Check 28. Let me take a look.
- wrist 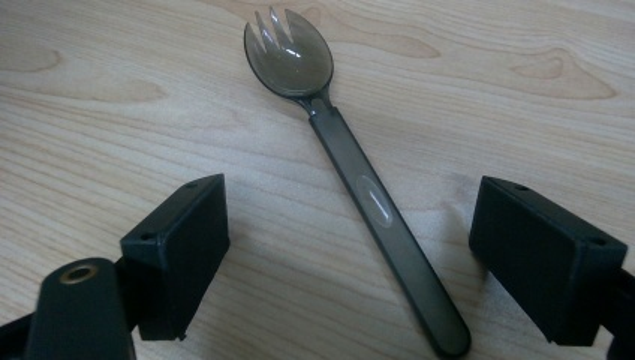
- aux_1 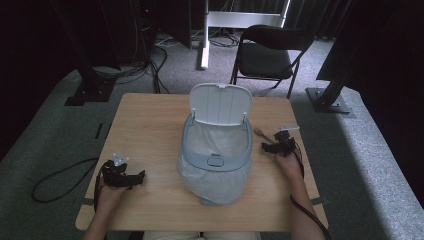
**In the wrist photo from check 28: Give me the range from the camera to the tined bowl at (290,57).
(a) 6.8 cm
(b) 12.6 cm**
(b) 12.6 cm

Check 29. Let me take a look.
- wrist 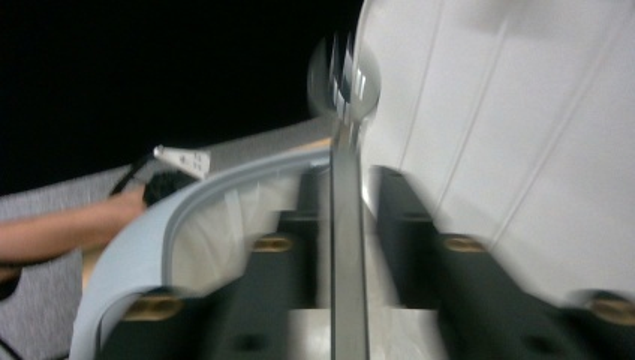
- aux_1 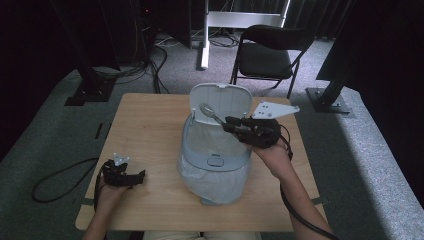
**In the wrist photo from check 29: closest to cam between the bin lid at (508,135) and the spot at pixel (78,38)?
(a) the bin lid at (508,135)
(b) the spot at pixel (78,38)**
(a) the bin lid at (508,135)

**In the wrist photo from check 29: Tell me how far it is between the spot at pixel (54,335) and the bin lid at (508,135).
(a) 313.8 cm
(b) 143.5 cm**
(b) 143.5 cm

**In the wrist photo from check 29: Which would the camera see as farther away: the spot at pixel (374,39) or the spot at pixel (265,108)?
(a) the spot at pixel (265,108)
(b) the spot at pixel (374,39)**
(a) the spot at pixel (265,108)

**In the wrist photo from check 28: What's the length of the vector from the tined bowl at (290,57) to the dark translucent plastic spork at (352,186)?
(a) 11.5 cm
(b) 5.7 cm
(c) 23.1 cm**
(b) 5.7 cm

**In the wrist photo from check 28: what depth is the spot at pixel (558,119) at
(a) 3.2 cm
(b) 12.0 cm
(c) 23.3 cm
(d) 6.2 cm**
(b) 12.0 cm

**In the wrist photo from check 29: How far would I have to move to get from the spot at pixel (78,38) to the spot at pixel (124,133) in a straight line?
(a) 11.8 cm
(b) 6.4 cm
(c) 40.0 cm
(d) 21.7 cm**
(c) 40.0 cm

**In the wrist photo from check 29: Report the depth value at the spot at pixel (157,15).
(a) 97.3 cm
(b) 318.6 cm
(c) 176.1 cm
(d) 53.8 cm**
(a) 97.3 cm

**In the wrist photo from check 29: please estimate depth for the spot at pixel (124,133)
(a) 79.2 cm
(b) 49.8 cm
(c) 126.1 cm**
(c) 126.1 cm

